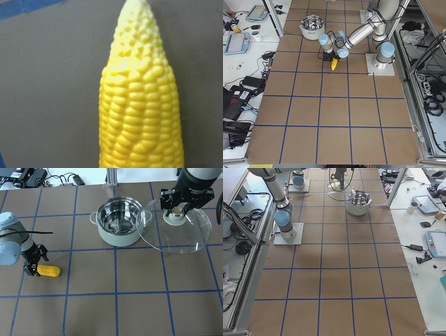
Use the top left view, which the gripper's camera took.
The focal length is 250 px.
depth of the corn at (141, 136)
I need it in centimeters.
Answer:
Approx. 11.5 cm
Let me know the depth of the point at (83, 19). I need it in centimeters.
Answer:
Approx. 15.5 cm
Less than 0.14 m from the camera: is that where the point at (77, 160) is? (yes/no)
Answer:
No
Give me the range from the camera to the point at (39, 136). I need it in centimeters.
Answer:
Approx. 18.8 cm
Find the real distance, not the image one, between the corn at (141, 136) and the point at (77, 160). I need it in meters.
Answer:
Approx. 0.084 m
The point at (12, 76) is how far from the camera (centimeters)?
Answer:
Approx. 18.3 cm
